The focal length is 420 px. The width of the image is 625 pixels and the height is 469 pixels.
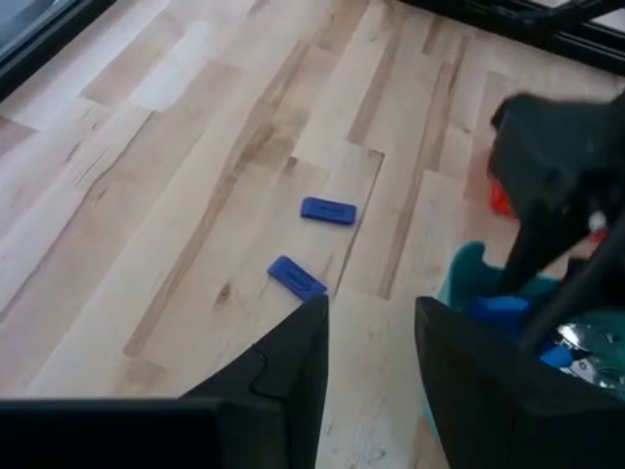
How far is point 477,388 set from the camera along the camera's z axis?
0.068m

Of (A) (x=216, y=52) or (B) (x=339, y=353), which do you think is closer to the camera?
(B) (x=339, y=353)

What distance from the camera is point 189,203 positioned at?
14.91 inches

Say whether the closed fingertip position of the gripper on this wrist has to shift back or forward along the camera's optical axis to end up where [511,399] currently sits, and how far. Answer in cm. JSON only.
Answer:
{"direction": "back", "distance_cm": 5.1}

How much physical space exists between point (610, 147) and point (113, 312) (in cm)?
32.8

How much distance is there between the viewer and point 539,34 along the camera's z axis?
552mm

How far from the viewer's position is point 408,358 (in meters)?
0.327

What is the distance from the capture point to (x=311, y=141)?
43.0 centimetres

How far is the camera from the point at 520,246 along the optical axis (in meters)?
0.248

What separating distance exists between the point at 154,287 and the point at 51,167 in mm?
154

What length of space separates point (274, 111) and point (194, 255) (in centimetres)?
18.3

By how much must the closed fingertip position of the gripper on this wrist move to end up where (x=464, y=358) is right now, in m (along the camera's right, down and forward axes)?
(0.011, 0.002, -0.035)

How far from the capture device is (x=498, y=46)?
55.2 centimetres

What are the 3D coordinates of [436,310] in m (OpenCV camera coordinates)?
(0.028, 0.017, 0.094)

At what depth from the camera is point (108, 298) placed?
32.8 centimetres

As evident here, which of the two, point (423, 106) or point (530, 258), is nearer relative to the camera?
point (530, 258)

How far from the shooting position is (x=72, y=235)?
352 mm

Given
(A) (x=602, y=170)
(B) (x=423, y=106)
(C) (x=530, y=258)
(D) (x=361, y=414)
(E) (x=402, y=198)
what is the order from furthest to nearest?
(B) (x=423, y=106) > (E) (x=402, y=198) > (D) (x=361, y=414) > (C) (x=530, y=258) > (A) (x=602, y=170)

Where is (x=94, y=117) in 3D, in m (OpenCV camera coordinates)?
(-0.210, -0.112, 0.416)

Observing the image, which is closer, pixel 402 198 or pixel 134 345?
pixel 134 345

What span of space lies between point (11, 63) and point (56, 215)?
7.14 inches

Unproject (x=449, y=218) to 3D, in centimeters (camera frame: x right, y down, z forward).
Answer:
(13.3, -1.6, 40.0)

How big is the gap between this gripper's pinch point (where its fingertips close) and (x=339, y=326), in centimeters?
23.2

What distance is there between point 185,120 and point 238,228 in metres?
0.137

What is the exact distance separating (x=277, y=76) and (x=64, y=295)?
1.004 feet

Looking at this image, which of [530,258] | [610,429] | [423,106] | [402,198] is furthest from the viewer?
[423,106]

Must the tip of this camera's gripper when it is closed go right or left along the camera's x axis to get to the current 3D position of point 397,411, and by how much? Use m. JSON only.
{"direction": "right", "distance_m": 0.047}
